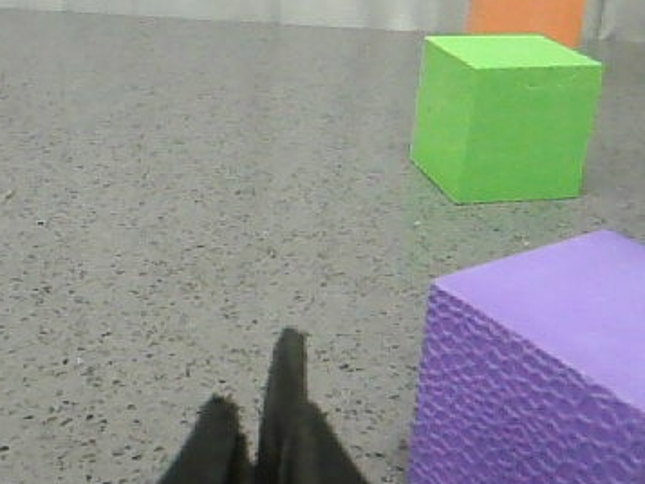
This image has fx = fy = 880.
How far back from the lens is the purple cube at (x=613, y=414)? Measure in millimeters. 168 mm.
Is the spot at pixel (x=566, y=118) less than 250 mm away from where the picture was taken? No.
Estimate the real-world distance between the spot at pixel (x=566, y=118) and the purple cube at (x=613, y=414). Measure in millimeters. 250 mm.
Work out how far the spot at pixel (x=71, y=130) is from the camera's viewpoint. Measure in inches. 18.2 in.
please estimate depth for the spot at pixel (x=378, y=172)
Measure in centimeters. 43.4 cm.
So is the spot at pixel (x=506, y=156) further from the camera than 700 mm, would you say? No.
